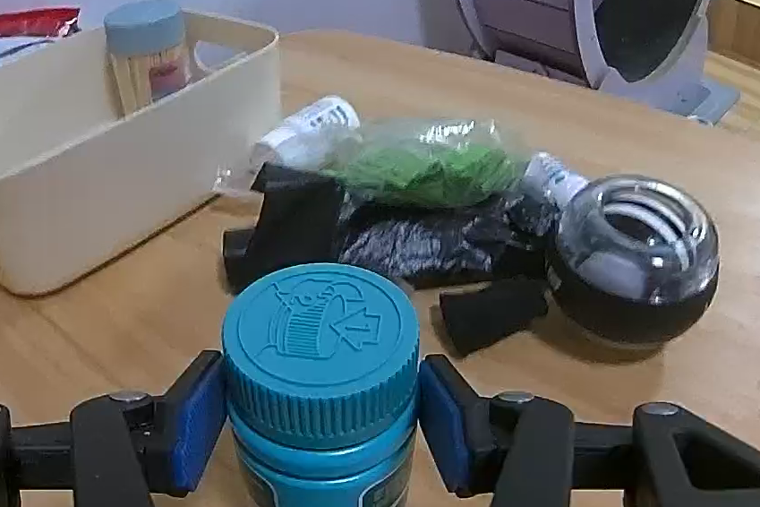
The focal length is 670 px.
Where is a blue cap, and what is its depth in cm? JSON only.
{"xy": [322, 341], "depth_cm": 13.2}
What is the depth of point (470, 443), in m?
0.104
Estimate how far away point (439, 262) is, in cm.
28.4
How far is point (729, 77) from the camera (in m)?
1.644
